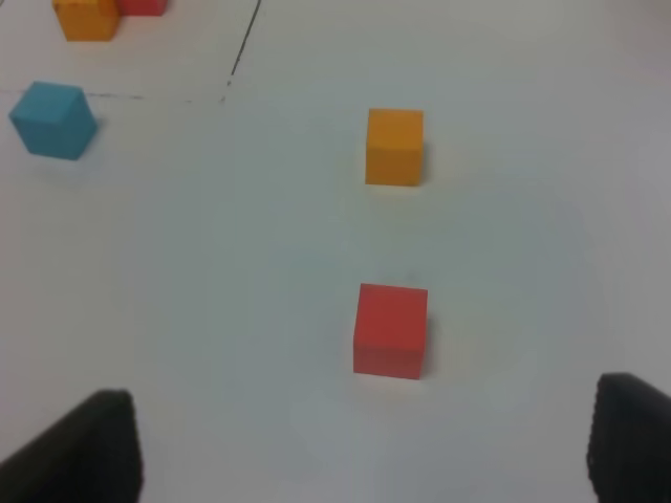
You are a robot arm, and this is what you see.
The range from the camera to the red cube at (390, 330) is 332 mm.
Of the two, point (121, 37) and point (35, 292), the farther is point (121, 37).
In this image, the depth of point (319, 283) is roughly 391 mm.
